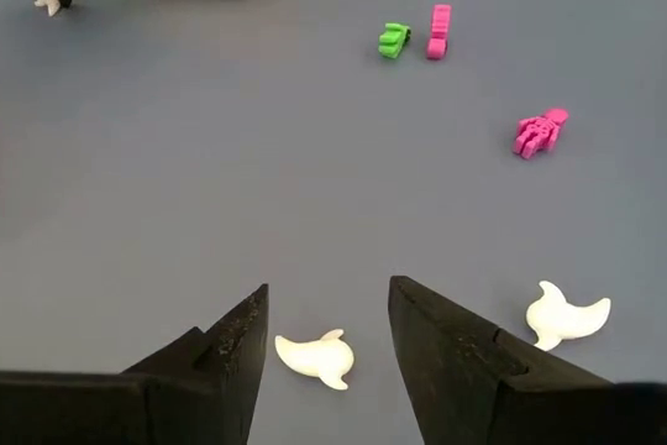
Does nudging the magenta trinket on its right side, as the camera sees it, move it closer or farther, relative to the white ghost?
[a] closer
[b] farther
[a]
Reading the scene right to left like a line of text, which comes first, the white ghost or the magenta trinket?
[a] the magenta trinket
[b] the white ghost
[a]
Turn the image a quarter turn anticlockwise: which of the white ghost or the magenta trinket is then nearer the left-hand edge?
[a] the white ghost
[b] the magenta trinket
[b]
